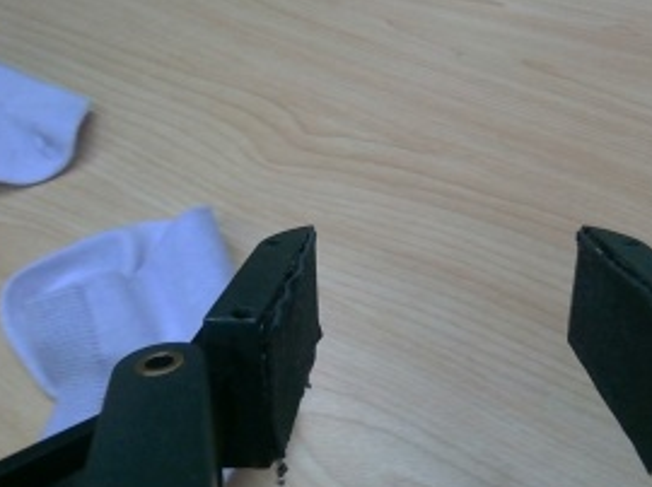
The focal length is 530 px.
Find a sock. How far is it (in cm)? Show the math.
Pixel: (117, 297)
Endpoints: (21, 356), (232, 266)
Apparent size = √((232 - 21)² + (356 - 266)²) = 229 px
Physical size ≈ 7.6 cm
Distance from the camera = focal length × physical size / apparent size = 530 × 7.6 / 229 = 17.6 cm
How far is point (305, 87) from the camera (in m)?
0.284
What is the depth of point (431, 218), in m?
0.221
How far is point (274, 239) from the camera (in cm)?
9.6
